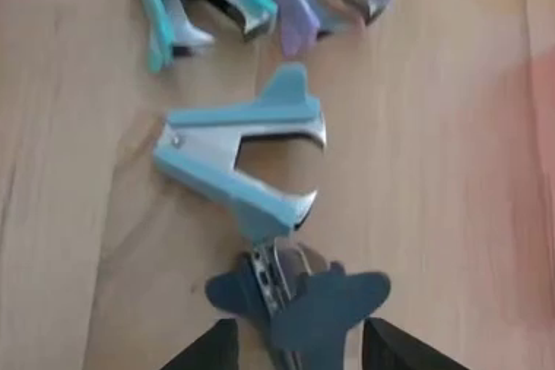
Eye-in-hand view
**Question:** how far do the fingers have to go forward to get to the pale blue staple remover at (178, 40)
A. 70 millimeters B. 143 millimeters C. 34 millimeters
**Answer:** A.

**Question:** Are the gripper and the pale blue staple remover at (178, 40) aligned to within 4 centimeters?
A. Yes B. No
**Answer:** B.

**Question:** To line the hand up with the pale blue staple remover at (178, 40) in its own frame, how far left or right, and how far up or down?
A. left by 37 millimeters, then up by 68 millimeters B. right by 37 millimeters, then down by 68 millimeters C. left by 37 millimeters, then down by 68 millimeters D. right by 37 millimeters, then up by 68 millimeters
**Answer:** A.

